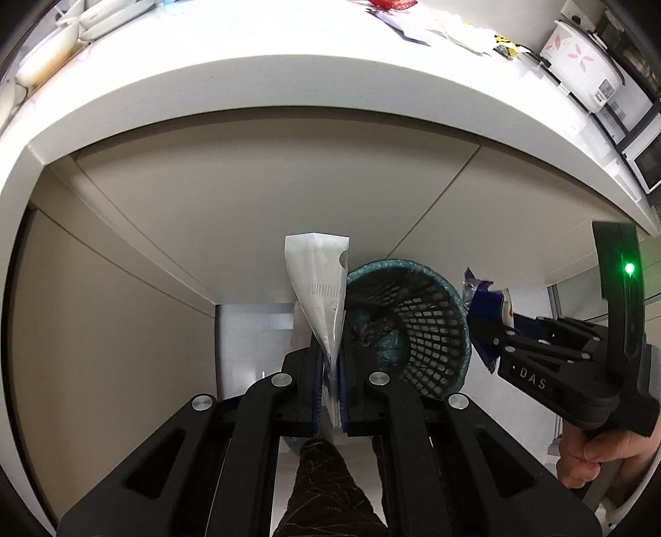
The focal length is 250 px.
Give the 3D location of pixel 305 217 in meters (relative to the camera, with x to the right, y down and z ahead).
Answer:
(-0.027, -0.066, 0.304)

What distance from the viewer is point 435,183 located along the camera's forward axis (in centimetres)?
24.4

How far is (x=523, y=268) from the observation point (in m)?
0.568

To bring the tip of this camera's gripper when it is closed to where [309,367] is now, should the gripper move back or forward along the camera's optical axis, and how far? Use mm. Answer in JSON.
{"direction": "back", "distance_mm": 44}

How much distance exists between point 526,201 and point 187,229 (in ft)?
1.513

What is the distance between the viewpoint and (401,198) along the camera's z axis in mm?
272

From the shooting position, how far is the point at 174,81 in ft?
0.312

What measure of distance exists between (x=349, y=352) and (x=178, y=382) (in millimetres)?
538

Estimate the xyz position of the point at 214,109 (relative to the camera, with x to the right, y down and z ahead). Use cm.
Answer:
(-7.0, -10.0, 12.3)

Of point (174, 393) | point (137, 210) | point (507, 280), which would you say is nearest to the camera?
point (137, 210)

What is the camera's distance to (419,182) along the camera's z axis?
0.799 ft

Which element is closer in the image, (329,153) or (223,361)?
(329,153)

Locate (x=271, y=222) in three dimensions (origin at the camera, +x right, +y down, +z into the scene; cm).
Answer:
(-7.1, -6.1, 30.8)

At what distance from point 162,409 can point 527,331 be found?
0.570 m

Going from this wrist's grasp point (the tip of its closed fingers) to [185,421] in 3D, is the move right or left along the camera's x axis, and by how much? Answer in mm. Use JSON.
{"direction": "left", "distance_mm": 39}

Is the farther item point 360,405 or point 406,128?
point 406,128

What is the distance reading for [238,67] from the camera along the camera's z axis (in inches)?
3.90

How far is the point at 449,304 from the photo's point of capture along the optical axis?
1.400 ft

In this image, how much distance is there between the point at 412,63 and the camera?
0.108m

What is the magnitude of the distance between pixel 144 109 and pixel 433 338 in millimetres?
564

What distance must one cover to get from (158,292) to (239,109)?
0.401m

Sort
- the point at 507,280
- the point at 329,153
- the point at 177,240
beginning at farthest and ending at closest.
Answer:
the point at 507,280, the point at 177,240, the point at 329,153

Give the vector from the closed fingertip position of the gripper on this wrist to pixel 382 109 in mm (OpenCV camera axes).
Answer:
(35, -137, 5)

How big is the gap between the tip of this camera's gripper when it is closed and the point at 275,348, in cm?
71.1

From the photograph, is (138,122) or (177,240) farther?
(177,240)

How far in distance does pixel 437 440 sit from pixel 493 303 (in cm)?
14.5

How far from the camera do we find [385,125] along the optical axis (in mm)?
171
